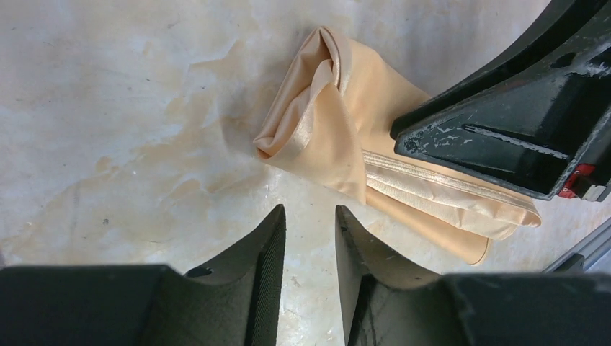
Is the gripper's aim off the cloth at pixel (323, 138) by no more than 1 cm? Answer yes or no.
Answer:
No
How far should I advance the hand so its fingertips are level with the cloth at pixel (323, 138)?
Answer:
2.5 cm
